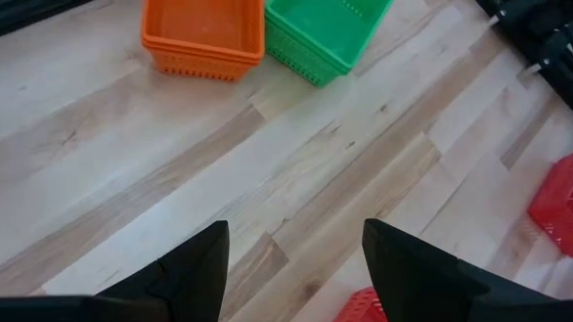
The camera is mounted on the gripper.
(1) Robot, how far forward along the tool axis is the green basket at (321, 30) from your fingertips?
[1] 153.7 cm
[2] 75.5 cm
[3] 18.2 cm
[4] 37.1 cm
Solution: 4
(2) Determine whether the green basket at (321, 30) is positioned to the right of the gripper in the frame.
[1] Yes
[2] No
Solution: 1
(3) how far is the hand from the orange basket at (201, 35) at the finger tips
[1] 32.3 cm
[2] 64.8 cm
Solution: 1
